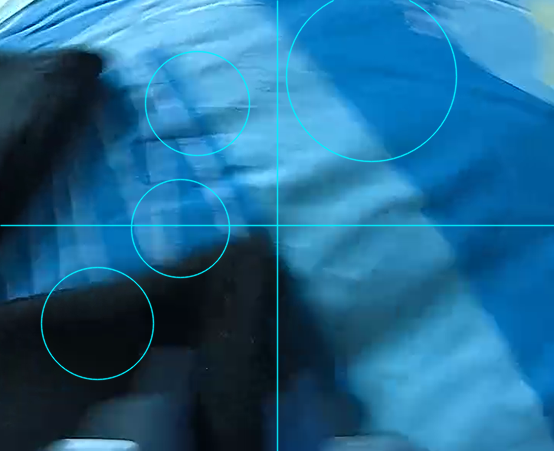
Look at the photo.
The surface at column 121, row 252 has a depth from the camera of 14.0 cm.
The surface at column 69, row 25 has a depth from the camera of 20.4 cm.
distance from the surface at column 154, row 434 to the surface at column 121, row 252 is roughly 7.3 cm
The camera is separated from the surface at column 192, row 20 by 18.3 cm.
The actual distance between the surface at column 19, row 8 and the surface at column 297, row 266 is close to 23.5 cm.
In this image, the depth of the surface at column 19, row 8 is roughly 22.9 cm.
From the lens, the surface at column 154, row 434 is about 7.9 cm away.
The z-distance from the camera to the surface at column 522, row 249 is 12.0 cm.
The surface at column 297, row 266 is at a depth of 12.8 cm.
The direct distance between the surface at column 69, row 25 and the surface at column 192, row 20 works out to 7.2 cm.
